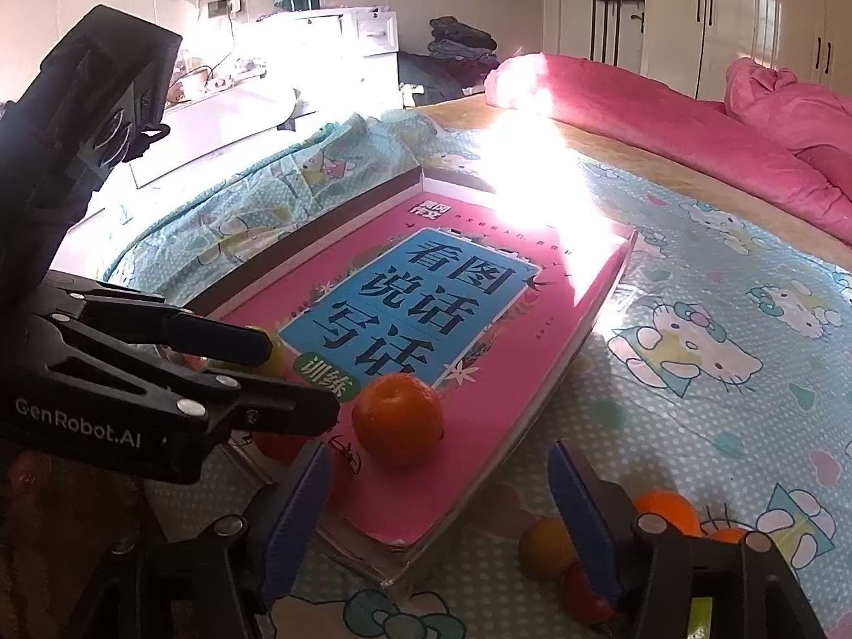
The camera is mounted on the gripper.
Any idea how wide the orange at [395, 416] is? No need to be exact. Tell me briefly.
The breadth of the orange at [395, 416] is about 4 cm.
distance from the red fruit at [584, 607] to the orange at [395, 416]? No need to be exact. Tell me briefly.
Between the red fruit at [584, 607] and the orange at [395, 416], the distance is 11 cm.
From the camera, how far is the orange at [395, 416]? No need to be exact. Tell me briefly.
In camera coordinates, the orange at [395, 416] has a depth of 16 cm.
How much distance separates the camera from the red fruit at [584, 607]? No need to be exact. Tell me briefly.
Along the camera's viewing axis, the red fruit at [584, 607] is 12 cm out.
